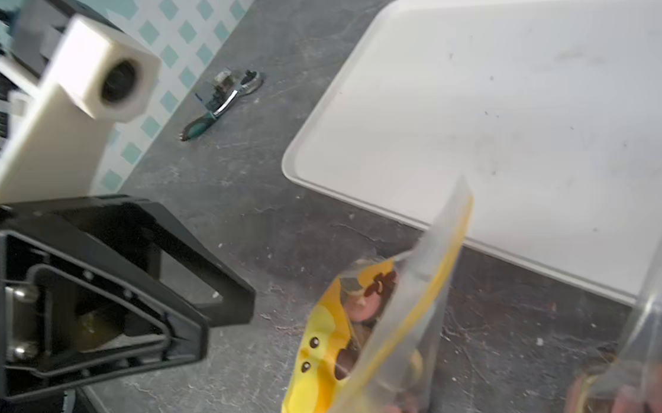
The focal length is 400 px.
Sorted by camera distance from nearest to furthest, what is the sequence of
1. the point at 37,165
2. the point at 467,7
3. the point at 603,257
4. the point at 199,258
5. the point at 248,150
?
the point at 37,165 < the point at 199,258 < the point at 603,257 < the point at 467,7 < the point at 248,150

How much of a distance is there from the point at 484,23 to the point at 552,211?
0.23 metres

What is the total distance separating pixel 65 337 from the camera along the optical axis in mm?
152

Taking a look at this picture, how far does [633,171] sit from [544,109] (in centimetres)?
8.6

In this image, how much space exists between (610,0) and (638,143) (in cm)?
15.7

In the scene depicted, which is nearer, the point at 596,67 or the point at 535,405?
the point at 535,405

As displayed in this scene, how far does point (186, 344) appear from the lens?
143 millimetres

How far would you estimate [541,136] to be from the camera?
338 mm

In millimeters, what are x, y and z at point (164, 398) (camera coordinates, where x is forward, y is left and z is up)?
(375, 165, -177)

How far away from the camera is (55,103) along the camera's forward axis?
0.509ft

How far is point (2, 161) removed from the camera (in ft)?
0.50

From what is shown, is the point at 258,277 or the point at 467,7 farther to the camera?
the point at 467,7

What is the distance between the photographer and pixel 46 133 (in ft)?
0.52

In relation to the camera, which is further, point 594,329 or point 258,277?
point 258,277

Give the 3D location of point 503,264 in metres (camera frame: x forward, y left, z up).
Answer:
(0.297, -0.126, -0.041)

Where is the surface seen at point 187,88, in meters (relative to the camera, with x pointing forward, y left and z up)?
(0.794, 0.288, 0.217)

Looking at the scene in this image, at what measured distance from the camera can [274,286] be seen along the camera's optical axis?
1.264 ft

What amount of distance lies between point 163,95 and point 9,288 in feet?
2.26

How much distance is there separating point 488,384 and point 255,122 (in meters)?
0.42

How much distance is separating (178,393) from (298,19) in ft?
1.76

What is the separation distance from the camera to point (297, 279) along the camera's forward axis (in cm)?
37.7

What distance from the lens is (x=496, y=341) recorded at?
272mm

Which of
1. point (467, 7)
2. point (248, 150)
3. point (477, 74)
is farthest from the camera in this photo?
point (248, 150)
